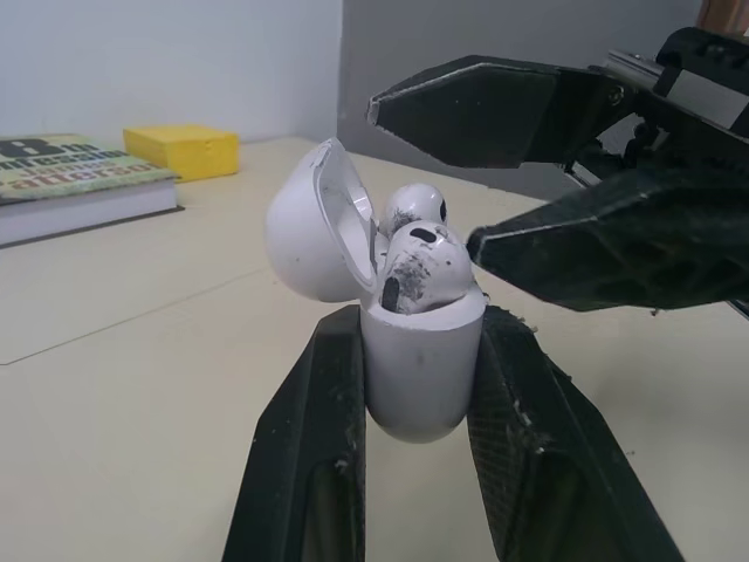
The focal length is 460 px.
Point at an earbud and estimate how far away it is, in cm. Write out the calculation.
Position in the image: (417, 201)
Edges: (384, 215), (443, 200)
Apparent span = sqrt((443 - 384)**2 + (215 - 200)**2) = 61 px
Real span ~ 1.1 cm
Distance from the camera = focal length * real span / apparent span = 460 * 1.1 / 61 = 8.3 cm
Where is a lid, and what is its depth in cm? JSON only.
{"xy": [344, 201], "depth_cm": 8.1}
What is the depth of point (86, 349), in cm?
24.8
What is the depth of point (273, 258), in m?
0.073
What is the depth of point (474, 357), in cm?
7.5
